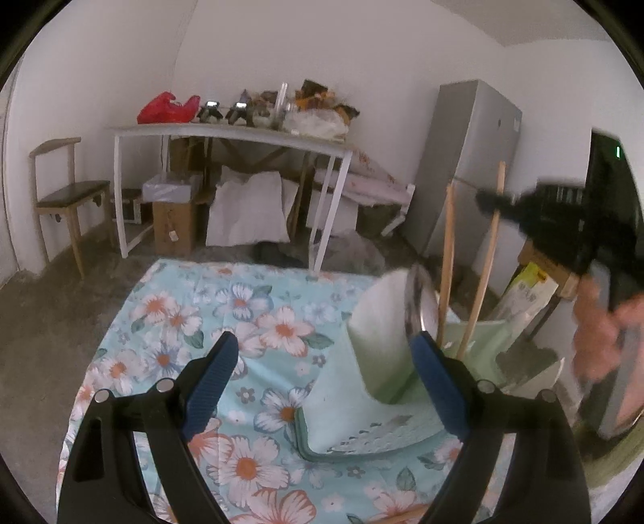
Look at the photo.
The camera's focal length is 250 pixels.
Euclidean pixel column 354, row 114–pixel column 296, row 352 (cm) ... 197
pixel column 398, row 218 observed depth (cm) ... 207
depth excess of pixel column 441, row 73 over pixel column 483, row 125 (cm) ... 23
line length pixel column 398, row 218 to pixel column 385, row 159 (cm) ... 55
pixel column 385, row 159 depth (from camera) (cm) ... 201
